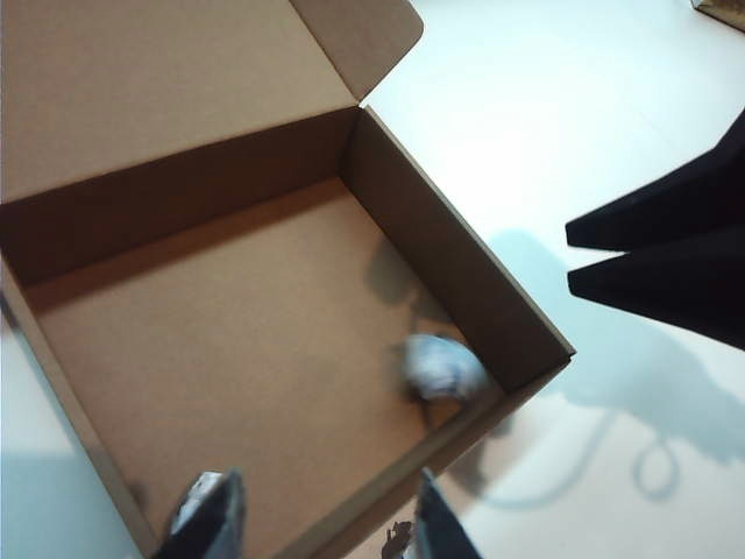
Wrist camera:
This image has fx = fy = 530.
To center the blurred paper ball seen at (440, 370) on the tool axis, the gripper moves 3.8 cm right and 9.2 cm down.
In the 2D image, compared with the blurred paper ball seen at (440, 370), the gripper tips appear lower.
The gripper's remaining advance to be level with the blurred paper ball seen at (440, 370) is 15.0 cm.
